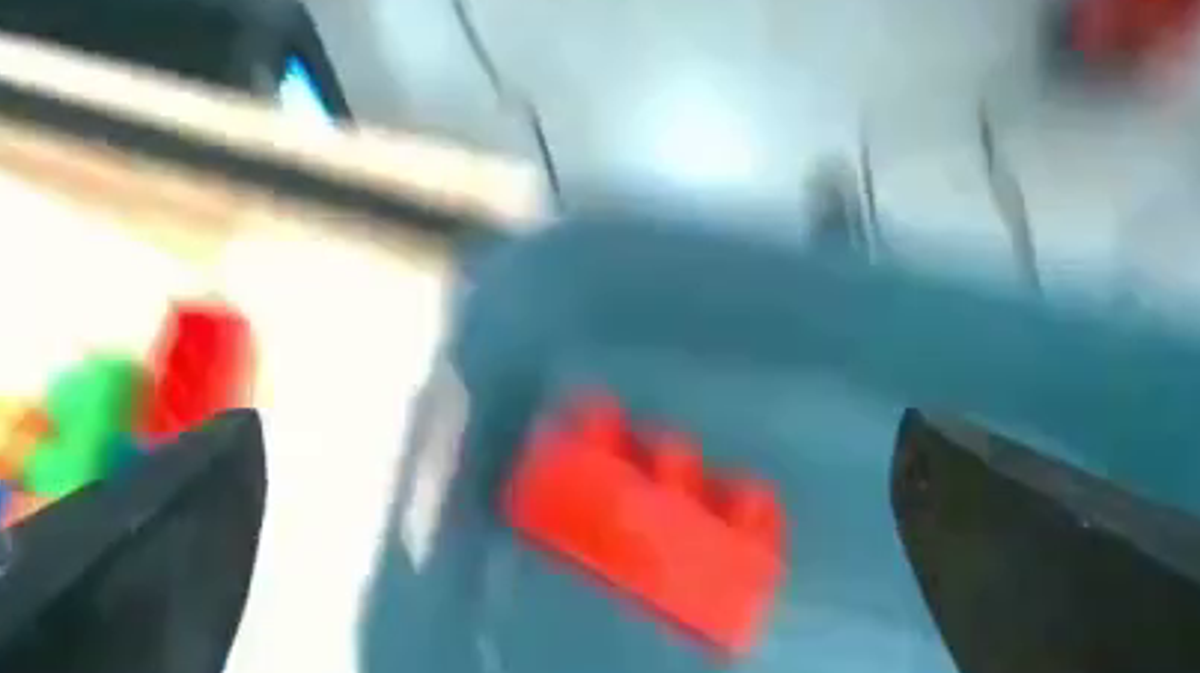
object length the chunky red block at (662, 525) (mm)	98
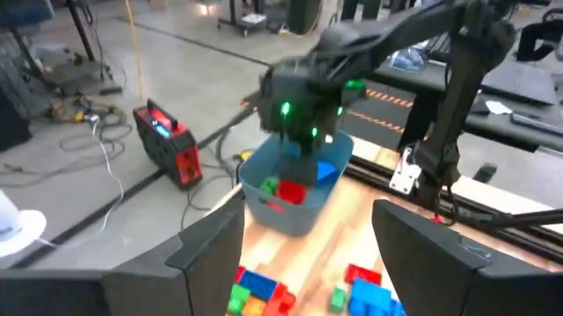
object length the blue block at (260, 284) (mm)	61
